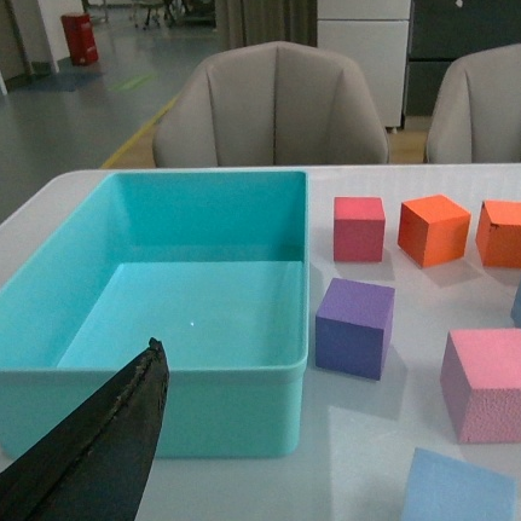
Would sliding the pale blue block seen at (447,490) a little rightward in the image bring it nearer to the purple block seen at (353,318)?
no
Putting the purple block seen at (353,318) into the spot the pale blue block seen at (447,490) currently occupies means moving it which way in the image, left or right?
right
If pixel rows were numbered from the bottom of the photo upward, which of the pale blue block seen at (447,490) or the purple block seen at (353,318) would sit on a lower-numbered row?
the pale blue block
